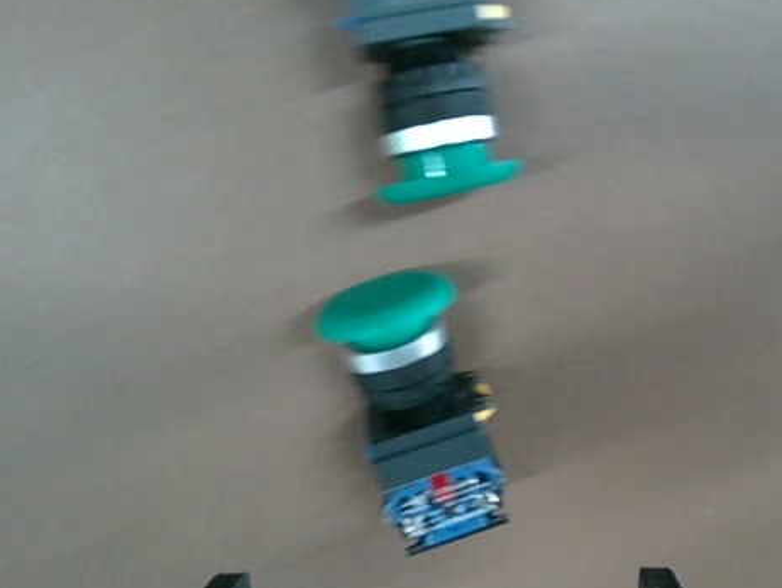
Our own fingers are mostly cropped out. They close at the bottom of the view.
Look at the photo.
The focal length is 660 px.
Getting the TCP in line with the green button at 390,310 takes 1.8 cm to the left and 6.7 cm up.
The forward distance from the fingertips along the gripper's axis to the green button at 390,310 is 2.3 cm.
